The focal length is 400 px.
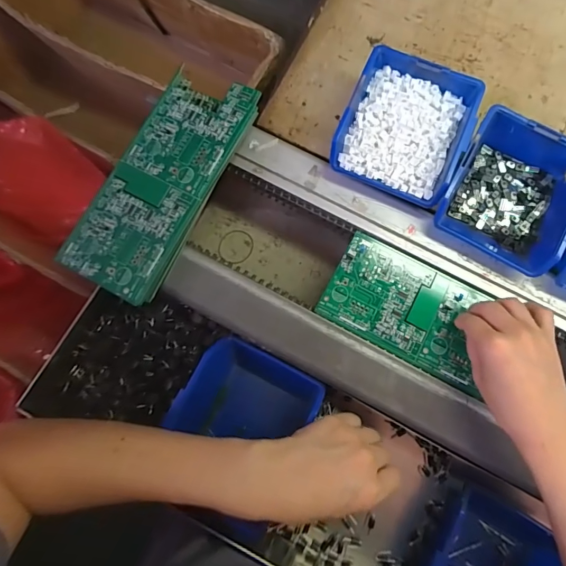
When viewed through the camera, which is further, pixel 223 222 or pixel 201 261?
pixel 223 222

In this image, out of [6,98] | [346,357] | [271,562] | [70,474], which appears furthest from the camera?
[6,98]

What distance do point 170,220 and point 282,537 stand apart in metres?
0.325

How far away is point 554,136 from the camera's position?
0.326 m

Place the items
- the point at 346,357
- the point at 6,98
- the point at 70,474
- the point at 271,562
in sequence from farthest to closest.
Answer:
1. the point at 6,98
2. the point at 271,562
3. the point at 346,357
4. the point at 70,474

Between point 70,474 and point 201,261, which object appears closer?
point 70,474

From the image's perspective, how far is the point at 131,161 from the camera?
408mm

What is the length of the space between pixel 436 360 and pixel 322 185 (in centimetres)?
21.0

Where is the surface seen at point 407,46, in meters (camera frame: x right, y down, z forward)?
(0.143, -0.274, 0.418)

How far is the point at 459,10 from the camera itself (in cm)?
40.8

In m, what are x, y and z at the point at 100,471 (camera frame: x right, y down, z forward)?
(-0.126, 0.132, 0.340)

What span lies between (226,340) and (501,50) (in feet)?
1.441

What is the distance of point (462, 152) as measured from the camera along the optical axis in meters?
0.346

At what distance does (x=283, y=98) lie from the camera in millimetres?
442

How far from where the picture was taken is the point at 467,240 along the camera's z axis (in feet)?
1.258

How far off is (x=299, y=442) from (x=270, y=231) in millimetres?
276

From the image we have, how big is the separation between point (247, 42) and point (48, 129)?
0.259 meters

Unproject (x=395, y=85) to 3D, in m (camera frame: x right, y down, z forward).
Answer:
(0.113, -0.198, 0.370)

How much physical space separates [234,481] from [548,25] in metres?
0.560

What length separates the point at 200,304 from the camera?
0.414 m

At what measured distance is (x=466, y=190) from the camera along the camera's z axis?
0.395m

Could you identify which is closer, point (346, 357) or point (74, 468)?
point (74, 468)

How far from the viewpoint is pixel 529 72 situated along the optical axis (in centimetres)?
39.3
